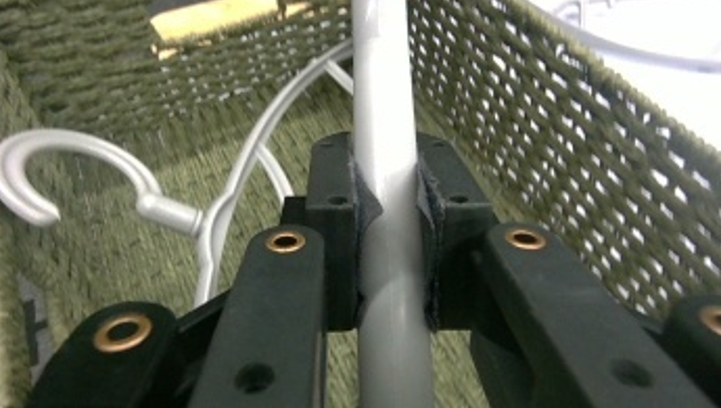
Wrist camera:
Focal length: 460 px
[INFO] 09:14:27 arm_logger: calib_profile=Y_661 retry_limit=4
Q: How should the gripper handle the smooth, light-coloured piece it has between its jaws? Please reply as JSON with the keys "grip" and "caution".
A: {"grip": "Hold it firmly between the padded jaws without crushing it, and lift slowly.", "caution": "Its smooth surface may slip, and it could catch on things nearby."}
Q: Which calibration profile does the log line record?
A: The log line records calibration profile Y_661.
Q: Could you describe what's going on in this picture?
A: A black gripper with two jaws is closed around a smooth, light grey bar. Behind it is a green woven basket with a grey clothes hanger inside. A bright white area shows beyond the basket at the upper right.
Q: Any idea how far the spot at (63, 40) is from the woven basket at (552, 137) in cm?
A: 27.7 centimetres.
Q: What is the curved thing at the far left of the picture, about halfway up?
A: It is the hook of a light grey clothes hanger.
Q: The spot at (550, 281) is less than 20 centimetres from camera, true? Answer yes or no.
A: Yes.
